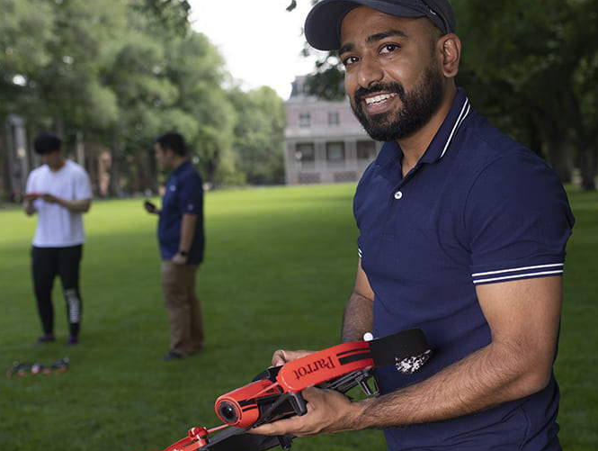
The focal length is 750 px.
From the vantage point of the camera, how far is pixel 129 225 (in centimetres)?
2867

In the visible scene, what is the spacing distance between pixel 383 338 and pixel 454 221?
335 millimetres

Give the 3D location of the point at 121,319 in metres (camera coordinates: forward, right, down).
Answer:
(10.40, -2.44, 1.29)

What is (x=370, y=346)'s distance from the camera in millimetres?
1803

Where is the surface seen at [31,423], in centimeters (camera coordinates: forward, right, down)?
(610, -216, 160)

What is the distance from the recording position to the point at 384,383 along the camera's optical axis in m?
2.15

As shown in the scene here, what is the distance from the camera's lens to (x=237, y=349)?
27.1 feet

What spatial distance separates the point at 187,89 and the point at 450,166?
71.4 metres

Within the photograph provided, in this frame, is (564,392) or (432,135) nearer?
(432,135)

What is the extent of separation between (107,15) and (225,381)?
1907 inches

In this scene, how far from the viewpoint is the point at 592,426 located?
532 cm

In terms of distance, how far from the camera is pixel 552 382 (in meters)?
1.99

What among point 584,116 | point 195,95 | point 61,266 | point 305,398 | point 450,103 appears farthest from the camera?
point 195,95

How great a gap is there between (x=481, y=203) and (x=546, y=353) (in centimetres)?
39

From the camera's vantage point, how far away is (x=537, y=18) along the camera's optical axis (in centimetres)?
2886

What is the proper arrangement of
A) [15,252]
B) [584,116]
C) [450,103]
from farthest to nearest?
[584,116]
[15,252]
[450,103]

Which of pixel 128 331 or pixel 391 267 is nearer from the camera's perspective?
pixel 391 267

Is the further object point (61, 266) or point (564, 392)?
point (61, 266)

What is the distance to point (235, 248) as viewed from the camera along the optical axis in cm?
1931

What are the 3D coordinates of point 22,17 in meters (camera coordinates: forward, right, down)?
(42.91, -15.50, -11.63)

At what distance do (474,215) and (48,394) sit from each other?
5993 millimetres

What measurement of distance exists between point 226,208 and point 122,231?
15052 mm

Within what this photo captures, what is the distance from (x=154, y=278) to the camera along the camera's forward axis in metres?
14.2
